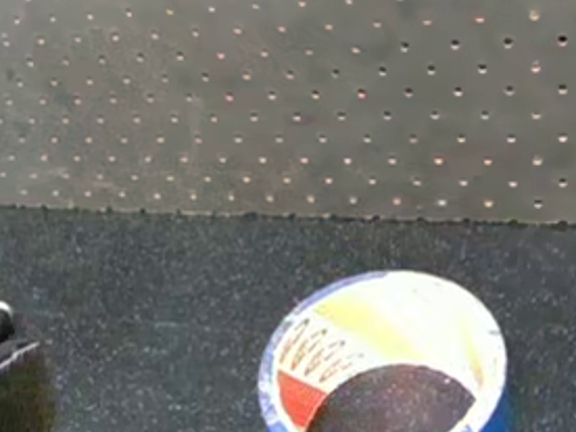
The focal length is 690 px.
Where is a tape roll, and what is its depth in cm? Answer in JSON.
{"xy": [382, 364], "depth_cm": 29.4}
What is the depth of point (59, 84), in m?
0.42
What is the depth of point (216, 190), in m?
0.42
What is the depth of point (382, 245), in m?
0.38
